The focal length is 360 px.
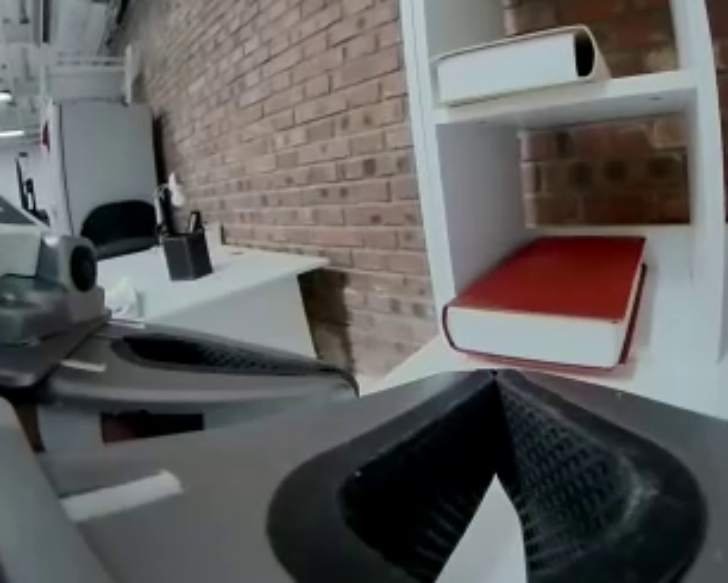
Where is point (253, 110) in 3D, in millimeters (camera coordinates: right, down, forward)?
(-407, -579, 1169)

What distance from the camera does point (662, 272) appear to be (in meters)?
0.39

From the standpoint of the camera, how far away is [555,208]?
0.55 meters

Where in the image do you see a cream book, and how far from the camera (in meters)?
[522,65], 0.240 meters

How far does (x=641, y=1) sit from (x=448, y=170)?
1.418 ft

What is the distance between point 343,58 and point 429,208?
25.51 inches

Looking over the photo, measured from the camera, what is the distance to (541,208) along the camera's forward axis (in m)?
0.57

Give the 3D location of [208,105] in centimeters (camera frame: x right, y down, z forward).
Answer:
(-69.9, -71.9, 143.0)

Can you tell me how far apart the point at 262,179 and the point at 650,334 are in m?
1.21

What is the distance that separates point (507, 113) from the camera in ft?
0.93

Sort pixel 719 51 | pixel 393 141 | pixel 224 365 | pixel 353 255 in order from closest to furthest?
pixel 224 365 < pixel 719 51 < pixel 393 141 < pixel 353 255

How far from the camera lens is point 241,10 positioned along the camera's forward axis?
43.17 inches

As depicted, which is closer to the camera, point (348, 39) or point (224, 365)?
point (224, 365)

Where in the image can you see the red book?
[560,291]

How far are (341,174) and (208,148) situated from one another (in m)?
0.89

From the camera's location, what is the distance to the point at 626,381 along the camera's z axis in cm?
25.4

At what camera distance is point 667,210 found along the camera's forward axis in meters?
0.41

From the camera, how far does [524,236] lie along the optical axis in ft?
1.72

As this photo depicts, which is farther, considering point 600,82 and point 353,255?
point 353,255
